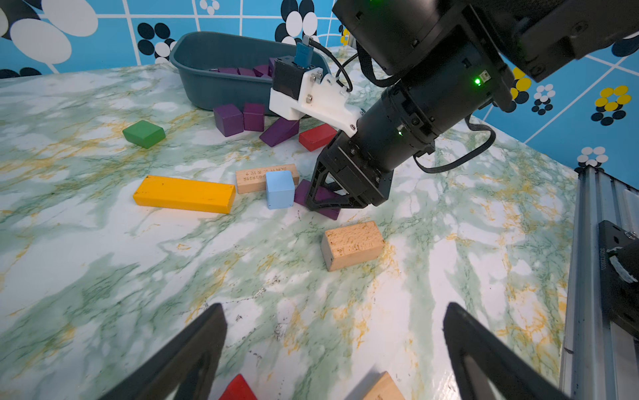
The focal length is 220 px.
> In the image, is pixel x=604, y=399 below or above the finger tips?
below
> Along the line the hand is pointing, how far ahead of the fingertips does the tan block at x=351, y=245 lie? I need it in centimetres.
11.5 cm
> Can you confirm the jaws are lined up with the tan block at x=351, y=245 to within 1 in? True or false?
false
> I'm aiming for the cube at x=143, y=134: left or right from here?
left
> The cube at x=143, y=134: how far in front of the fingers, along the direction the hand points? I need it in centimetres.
21.9 cm
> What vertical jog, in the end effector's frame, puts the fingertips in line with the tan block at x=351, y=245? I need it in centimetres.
6.2 cm down
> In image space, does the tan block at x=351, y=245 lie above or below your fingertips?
above
